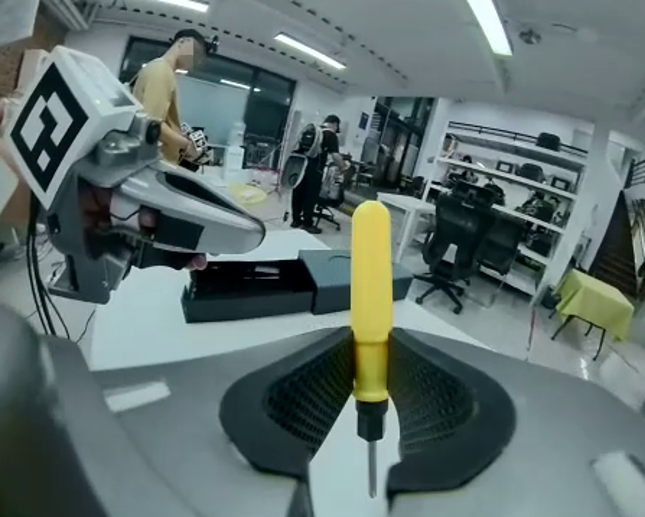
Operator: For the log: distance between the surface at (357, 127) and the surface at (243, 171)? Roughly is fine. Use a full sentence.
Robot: The direct distance between the surface at (357, 127) and the surface at (243, 171) works out to 3.1 meters.
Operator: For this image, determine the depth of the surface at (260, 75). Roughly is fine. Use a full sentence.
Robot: The photo places the surface at (260, 75) at a depth of 3.7 meters.
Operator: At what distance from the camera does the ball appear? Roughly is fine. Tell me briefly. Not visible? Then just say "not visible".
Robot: not visible
